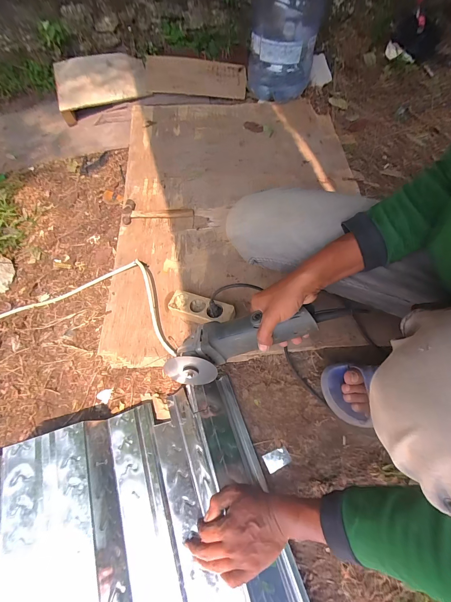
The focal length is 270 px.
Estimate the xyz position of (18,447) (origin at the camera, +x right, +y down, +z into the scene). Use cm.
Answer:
(-35.7, 25.2, 46.7)

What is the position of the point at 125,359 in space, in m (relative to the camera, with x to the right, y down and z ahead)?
(-0.231, 0.135, 0.624)

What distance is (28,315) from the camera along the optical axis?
0.721 m

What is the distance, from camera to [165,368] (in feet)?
1.641

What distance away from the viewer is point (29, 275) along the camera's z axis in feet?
2.598

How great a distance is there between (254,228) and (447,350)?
334mm

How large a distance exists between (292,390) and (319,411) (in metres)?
0.062

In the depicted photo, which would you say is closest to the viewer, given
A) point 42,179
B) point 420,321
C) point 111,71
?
point 420,321

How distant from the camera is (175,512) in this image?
46.8cm

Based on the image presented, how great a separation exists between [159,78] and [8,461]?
52.98 inches

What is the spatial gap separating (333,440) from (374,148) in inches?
39.49

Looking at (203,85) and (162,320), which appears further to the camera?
(203,85)

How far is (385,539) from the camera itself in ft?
0.924

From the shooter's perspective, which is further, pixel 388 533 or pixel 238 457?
pixel 238 457

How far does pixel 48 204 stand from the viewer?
93.5cm

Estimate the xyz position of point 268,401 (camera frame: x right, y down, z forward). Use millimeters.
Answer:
(89, 206, 555)

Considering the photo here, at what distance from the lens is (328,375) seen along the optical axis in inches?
20.54

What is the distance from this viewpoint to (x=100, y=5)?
101.1cm

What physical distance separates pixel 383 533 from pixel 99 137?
132.0 centimetres

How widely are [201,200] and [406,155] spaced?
74.6 cm

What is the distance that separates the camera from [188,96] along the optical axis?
1.103m

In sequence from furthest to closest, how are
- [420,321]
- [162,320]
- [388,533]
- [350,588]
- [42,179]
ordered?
1. [42,179]
2. [162,320]
3. [350,588]
4. [388,533]
5. [420,321]

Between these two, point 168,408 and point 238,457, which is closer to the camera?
point 238,457
